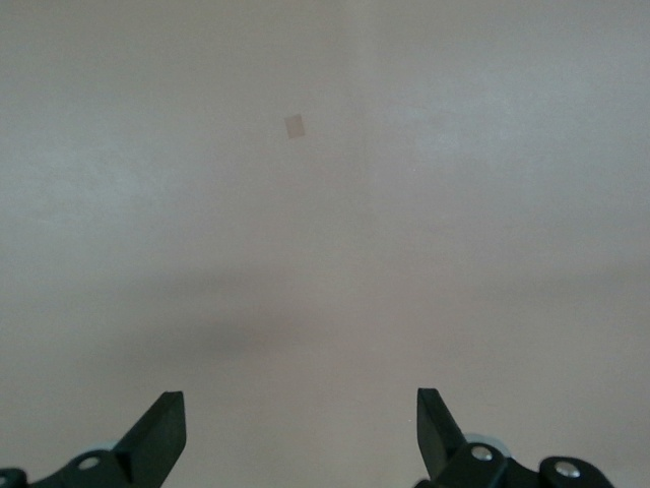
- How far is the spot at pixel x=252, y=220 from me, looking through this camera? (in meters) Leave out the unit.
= 0.566
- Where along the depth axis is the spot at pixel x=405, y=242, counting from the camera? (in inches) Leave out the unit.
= 22.3
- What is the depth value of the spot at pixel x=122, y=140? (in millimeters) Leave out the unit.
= 553
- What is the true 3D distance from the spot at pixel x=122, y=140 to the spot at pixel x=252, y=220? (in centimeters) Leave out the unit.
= 21.4
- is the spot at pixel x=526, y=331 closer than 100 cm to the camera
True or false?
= true
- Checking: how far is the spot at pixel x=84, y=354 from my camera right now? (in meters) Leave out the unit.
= 0.605
